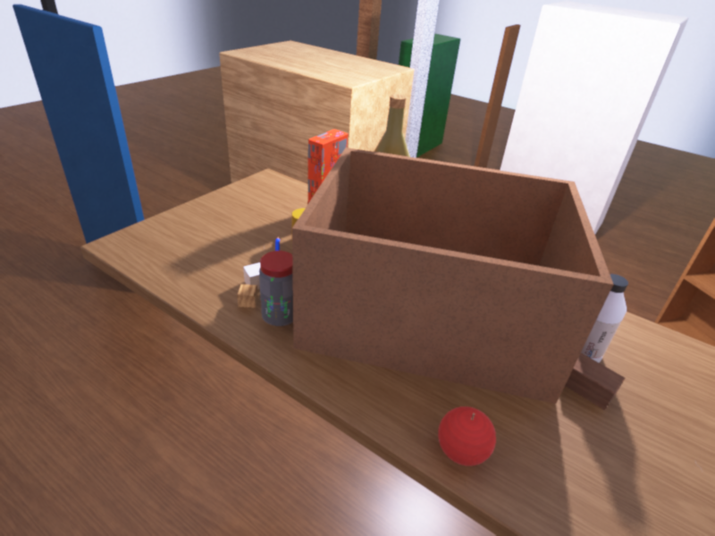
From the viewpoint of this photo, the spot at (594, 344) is 74 cm away.
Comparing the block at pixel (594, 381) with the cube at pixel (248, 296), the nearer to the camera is the block.
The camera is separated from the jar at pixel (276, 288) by 73 cm.
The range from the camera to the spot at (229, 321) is 79 cm.
